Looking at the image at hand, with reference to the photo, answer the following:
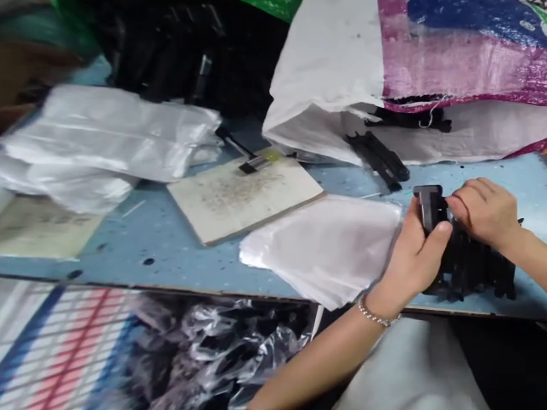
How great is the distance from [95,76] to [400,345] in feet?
2.717

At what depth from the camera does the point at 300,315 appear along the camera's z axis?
2.711 ft

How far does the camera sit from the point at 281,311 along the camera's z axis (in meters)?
0.857

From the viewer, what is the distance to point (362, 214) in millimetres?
441

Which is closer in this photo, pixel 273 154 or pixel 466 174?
pixel 466 174

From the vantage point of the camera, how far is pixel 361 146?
18.82 inches

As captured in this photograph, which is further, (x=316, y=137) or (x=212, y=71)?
(x=212, y=71)

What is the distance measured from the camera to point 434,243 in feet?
0.827

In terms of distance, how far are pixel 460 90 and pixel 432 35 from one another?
0.310ft

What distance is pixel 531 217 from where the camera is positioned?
33.3 cm

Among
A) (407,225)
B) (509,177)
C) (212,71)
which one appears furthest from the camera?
(212,71)

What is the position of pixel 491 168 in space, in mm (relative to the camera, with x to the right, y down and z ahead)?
(367, -88, 391)

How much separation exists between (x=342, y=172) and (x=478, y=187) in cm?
27.9

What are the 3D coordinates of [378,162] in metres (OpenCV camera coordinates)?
(0.160, -0.097, 0.458)

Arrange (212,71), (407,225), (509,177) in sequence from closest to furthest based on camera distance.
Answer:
(407,225) → (509,177) → (212,71)

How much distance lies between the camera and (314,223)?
0.469m

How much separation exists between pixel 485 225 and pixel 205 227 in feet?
1.379

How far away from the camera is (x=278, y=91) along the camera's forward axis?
1.376 ft

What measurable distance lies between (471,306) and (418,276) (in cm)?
19.1

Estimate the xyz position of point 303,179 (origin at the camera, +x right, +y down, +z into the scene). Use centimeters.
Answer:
(4.2, -5.6, 50.0)

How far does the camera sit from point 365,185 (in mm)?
479

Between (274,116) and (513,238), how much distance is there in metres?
0.394
